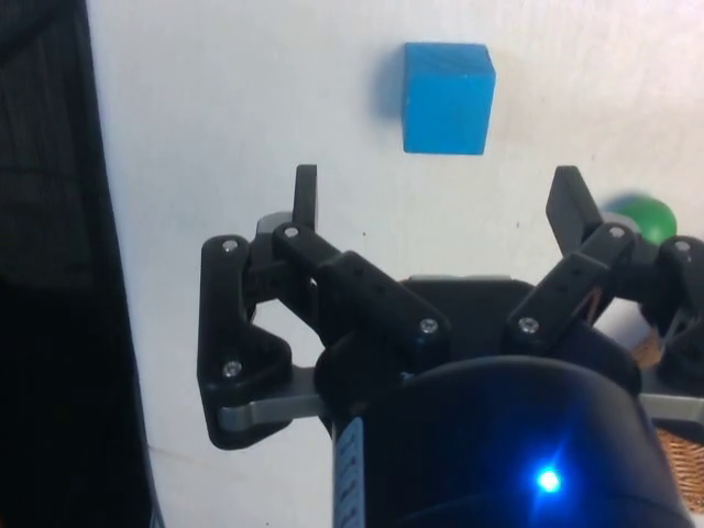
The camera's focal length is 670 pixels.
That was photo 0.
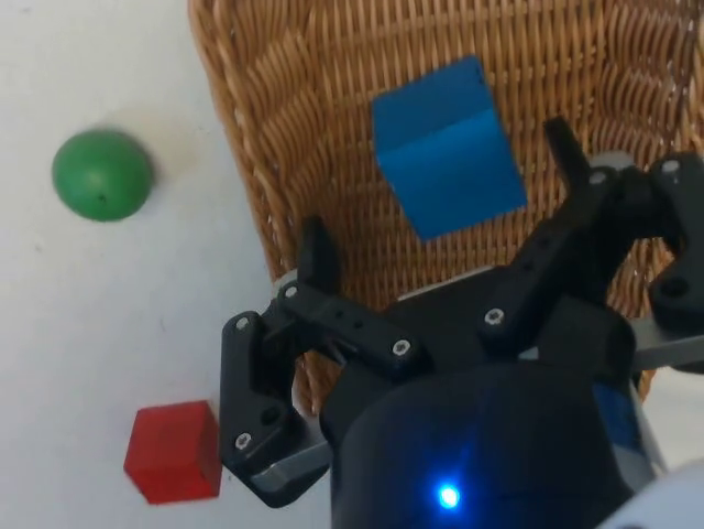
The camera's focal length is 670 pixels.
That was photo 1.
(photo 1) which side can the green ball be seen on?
Left
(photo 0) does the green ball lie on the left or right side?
Right
